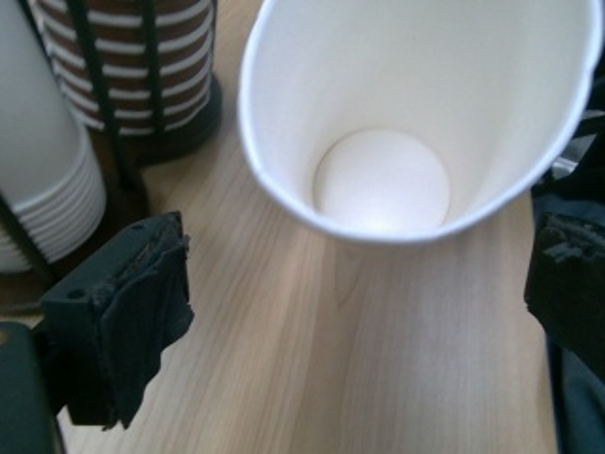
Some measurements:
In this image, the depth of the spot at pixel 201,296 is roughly 216 mm.
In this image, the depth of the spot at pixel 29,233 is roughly 158 mm.
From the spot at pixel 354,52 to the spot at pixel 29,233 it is 140 mm.
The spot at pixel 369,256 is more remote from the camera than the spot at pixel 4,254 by 68 mm.
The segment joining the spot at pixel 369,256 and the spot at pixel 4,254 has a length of 182 mm.
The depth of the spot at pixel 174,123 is 250 mm.
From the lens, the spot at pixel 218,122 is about 280 mm away.
